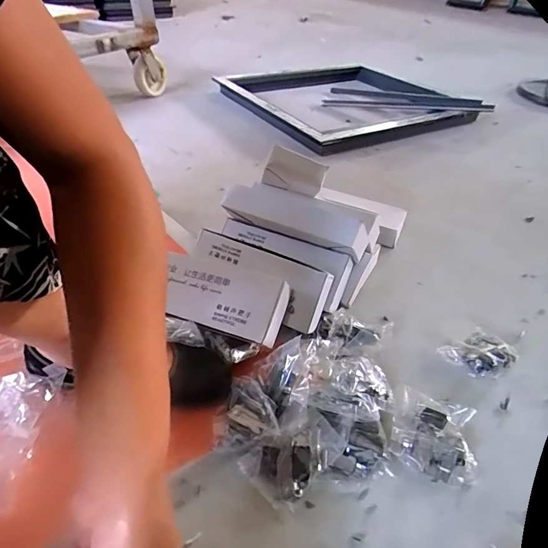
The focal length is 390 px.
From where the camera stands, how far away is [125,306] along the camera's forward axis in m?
0.246

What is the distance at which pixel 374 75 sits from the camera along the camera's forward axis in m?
1.585

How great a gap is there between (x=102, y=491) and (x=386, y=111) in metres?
1.410

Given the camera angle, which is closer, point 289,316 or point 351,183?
point 289,316

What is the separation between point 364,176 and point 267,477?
0.890 m

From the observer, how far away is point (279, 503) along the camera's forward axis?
1.327 feet

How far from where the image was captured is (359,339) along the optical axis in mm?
541

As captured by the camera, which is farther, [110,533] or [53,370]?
[53,370]

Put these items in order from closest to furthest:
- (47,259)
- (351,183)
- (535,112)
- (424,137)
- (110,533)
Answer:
1. (110,533)
2. (47,259)
3. (351,183)
4. (424,137)
5. (535,112)

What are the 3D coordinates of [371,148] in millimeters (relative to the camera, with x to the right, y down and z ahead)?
(290, -374, 1155)

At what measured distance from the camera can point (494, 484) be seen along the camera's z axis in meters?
0.434

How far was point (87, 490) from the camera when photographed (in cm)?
22.7

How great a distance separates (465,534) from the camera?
39.0 centimetres

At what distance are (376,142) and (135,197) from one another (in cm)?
106.8

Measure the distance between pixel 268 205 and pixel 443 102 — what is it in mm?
968

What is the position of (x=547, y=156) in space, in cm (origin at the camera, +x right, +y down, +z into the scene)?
(77.4, -33.4, 109.7)

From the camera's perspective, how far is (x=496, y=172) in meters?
1.089

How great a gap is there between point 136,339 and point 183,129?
3.664 ft

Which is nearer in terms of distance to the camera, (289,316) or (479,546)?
(479,546)

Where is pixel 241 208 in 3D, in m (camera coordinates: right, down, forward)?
(-0.050, -0.101, 0.591)

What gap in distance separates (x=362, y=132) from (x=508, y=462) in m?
0.952

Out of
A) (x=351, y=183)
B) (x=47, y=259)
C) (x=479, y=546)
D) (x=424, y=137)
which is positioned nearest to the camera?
(x=47, y=259)

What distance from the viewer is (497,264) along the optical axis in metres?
0.724
